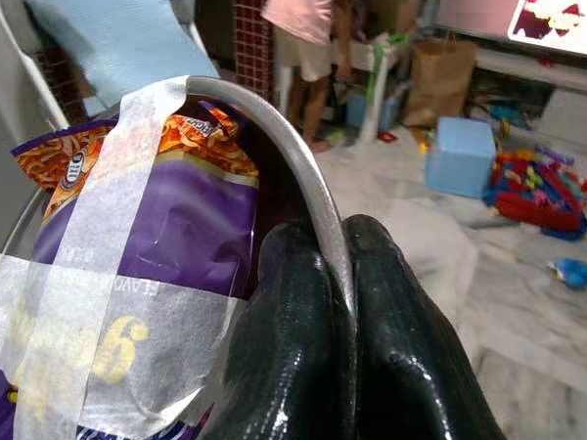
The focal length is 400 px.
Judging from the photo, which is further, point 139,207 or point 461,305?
point 461,305

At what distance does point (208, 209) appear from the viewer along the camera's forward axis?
0.11 meters

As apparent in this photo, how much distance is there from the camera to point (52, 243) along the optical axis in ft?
0.40

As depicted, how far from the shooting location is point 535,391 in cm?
90.6

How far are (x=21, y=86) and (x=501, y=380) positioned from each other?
1.33 metres

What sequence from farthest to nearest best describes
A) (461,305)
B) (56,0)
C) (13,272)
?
(461,305) > (56,0) > (13,272)

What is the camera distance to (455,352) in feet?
0.20

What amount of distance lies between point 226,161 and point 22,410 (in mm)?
87

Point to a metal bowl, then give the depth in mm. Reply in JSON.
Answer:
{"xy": [270, 127], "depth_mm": 106}

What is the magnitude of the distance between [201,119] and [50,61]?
1.03 metres

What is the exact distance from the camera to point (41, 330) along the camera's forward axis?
4.36 inches

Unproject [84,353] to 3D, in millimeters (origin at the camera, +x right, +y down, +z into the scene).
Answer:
(-52, 34, 100)

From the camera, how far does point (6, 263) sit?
156 mm

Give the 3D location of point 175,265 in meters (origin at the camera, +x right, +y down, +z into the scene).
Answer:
(-0.031, 0.012, 0.103)

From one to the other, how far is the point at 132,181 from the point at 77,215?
21 millimetres

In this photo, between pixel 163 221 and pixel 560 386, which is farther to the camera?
pixel 560 386

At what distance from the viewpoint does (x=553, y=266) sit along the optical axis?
3.846ft

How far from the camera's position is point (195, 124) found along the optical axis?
11.7 cm
